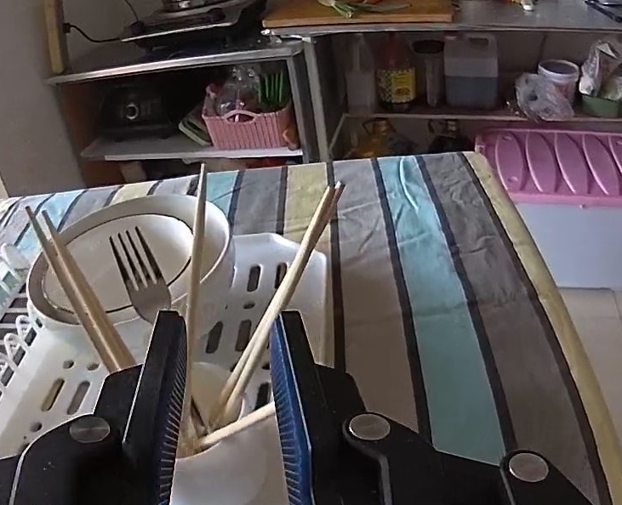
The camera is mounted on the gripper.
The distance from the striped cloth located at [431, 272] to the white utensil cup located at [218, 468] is 10 inches.
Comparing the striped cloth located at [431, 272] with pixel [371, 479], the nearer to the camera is pixel [371, 479].
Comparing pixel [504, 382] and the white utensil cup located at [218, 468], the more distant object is pixel [504, 382].
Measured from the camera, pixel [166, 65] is 46 inches away.
